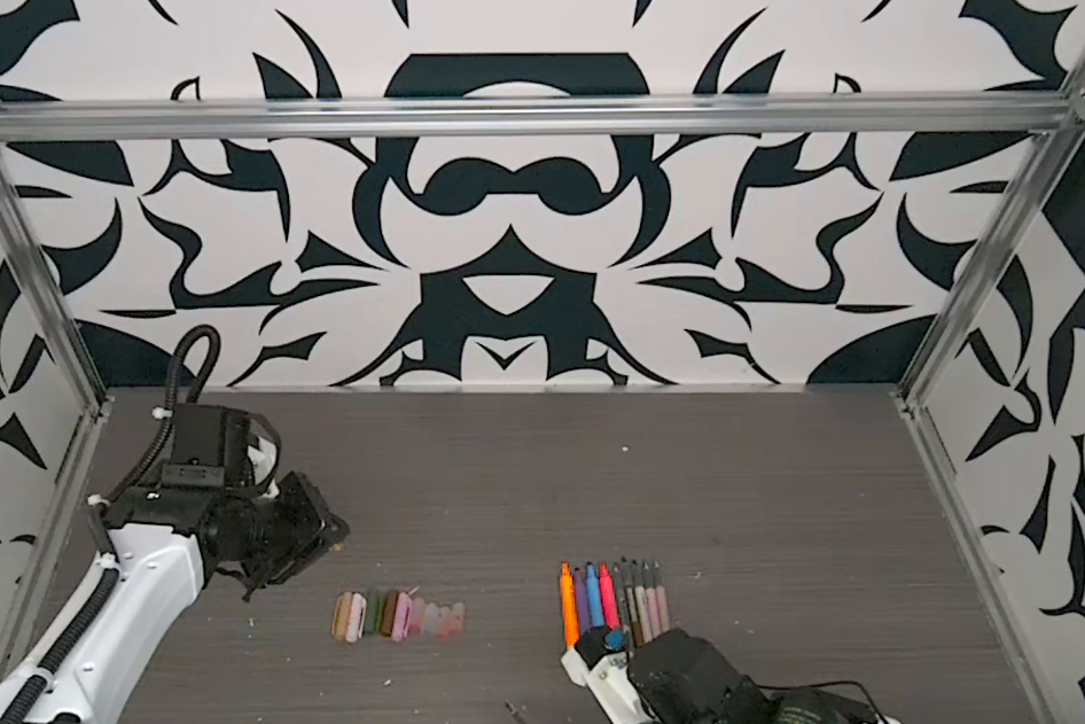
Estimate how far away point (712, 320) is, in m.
1.191
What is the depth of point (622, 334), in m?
1.220
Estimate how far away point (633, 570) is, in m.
1.029
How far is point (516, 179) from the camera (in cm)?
102.2
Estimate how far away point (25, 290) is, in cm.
110.4
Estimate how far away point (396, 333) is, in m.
1.205
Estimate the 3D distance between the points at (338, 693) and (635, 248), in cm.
65.4
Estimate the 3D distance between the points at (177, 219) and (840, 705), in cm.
90.3
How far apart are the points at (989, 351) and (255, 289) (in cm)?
95.1
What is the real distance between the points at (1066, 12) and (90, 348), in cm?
122.4
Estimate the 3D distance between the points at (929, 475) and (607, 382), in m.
0.454
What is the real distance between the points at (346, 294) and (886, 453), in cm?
77.3
